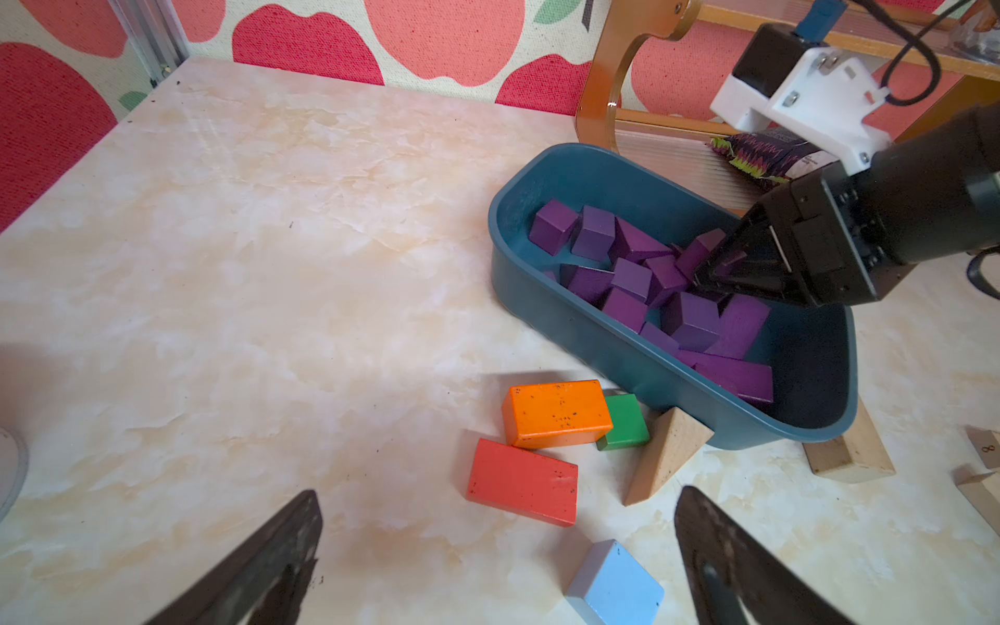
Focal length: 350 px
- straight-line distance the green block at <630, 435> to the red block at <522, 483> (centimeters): 7.5
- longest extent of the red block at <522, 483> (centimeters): 5.9
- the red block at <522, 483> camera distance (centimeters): 19.3
